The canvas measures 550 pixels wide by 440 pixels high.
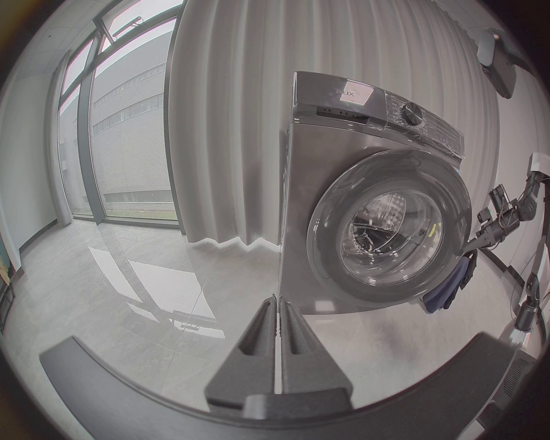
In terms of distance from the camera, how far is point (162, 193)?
3.603ft

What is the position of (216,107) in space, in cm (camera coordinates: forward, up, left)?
(67.6, 62.7, 32.4)

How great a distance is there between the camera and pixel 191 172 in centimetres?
84.3

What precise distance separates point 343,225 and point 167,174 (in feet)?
4.167

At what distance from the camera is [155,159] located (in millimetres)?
943

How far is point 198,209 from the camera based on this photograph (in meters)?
0.962

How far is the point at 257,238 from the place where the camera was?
1042 millimetres

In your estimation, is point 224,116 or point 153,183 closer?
point 224,116

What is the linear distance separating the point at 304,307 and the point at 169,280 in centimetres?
75.6

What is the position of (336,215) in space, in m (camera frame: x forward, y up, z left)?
(0.346, 0.011, -0.148)

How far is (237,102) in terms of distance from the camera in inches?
25.98

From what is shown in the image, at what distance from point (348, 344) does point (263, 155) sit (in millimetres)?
1026

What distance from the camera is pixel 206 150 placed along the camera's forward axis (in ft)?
2.513

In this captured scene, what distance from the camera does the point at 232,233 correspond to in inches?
41.38

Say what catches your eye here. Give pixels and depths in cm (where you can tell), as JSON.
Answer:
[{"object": "white curtain", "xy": [229, 114], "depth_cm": 71.5}, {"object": "machine", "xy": [377, 217]}]

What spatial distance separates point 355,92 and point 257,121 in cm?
62.7

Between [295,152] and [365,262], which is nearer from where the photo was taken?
[295,152]
